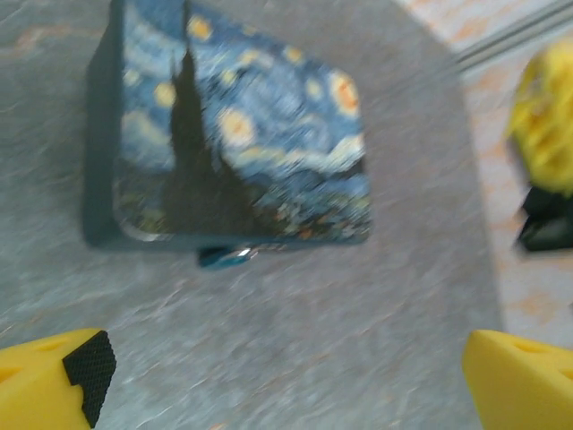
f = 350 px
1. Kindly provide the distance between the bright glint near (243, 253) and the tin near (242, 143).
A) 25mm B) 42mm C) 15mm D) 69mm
D
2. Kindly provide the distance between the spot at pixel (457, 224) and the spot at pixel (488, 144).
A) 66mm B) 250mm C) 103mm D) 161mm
B
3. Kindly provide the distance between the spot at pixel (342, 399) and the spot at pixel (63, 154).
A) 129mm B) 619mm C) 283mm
C
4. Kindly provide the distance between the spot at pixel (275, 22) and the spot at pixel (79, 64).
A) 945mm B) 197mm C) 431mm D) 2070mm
B
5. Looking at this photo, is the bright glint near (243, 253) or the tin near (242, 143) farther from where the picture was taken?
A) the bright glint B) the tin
A
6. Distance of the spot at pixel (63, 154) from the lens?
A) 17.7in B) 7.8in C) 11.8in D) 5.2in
B
